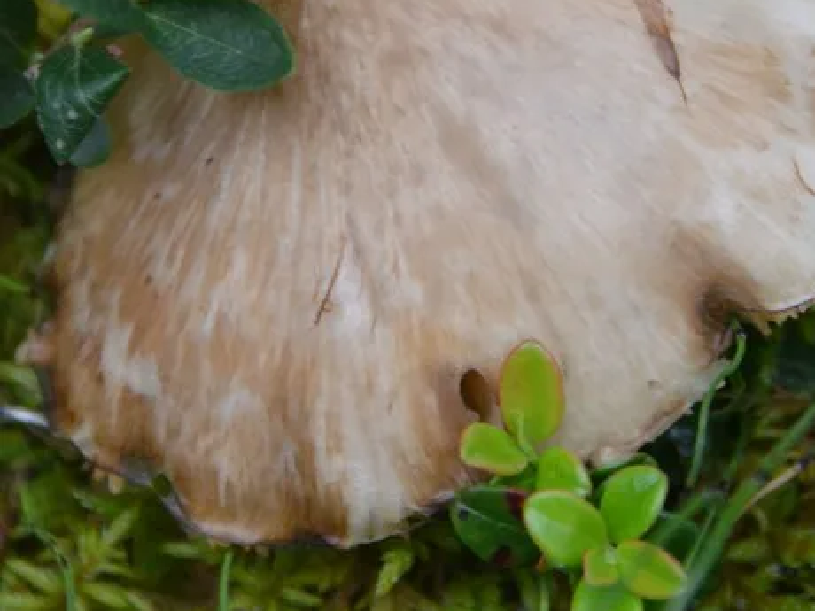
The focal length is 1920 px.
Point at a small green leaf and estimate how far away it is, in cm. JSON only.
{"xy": [218, 43], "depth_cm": 17.2}
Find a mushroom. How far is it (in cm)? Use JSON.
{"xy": [488, 137], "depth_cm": 17.3}
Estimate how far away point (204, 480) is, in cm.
17.8
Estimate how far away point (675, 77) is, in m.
0.175
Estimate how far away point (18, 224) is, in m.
0.204
